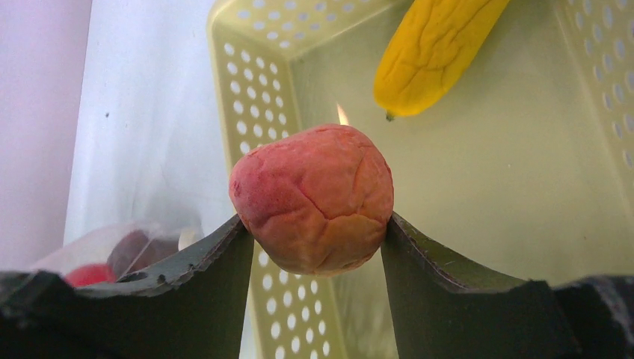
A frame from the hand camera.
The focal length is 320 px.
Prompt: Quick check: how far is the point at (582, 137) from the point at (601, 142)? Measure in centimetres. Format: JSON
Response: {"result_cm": 0.9}

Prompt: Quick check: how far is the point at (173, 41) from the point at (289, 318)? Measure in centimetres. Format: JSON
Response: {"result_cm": 34.1}

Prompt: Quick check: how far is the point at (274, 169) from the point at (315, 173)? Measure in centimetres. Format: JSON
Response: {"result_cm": 1.4}

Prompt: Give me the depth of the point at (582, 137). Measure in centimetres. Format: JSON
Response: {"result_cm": 17.8}

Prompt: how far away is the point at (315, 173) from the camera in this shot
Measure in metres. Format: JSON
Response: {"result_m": 0.106}

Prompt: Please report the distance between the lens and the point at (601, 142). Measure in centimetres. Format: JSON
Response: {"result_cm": 17.3}

